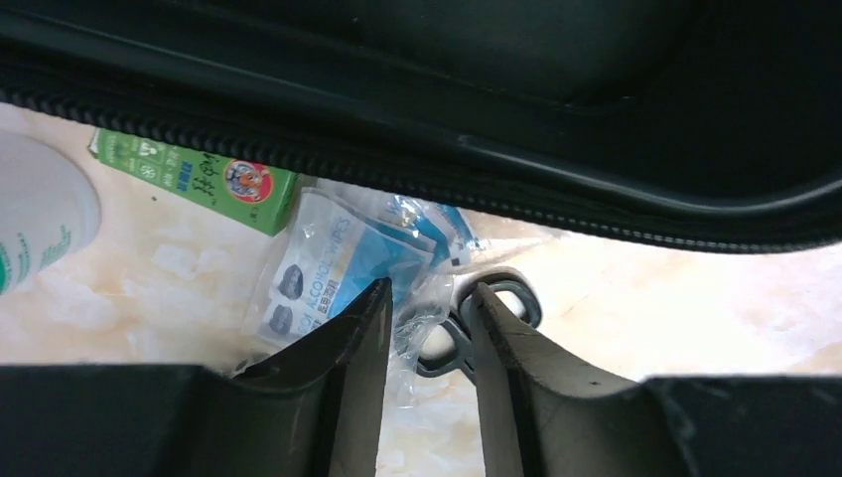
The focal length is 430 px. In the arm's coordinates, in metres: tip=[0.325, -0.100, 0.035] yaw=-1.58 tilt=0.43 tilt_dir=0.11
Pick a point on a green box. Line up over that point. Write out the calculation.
Green box: at (199, 179)
Where the gripper would land: (430, 269)
Gap right in the picture: about -0.071 m
Gap up in the picture: about 0.041 m
Picture right, in the arm's axes = (cos(yaw), sin(yaw)) = (cos(-1.58), sin(-1.58)) = (-0.009, -1.000)
Picture up, in the arm's axes = (-sin(yaw), cos(yaw)) = (1.000, -0.009)
Move = gap right * picture right + gap up * picture up = -0.071 * (-0.009, -1.000) + 0.041 * (1.000, -0.009) = (0.042, 0.071) m
Goal = tip + move = (0.325, -0.100) + (0.042, 0.071) = (0.367, -0.029) m
Length of the move = sqrt(0.042^2 + 0.071^2) = 0.082 m
Lined up to begin with (within 0.02 m)? 0.082 >= 0.02, so no
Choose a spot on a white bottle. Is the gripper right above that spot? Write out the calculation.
White bottle: at (40, 213)
Where the gripper would land: (430, 269)
Gap right in the picture: about -0.122 m
Gap up in the picture: about 0.031 m
Picture right, in the arm's axes = (cos(yaw), sin(yaw)) = (cos(-1.58), sin(-1.58)) = (-0.009, -1.000)
Picture up, in the arm's axes = (-sin(yaw), cos(yaw)) = (1.000, -0.009)
Move = gap right * picture right + gap up * picture up = -0.122 * (-0.009, -1.000) + 0.031 * (1.000, -0.009) = (0.032, 0.122) m
Goal = tip + move = (0.325, -0.100) + (0.032, 0.122) = (0.357, 0.022) m
Length of the move = sqrt(0.032^2 + 0.122^2) = 0.126 m
Lined up (within 0.02 m)? 0.126 >= 0.02, so no
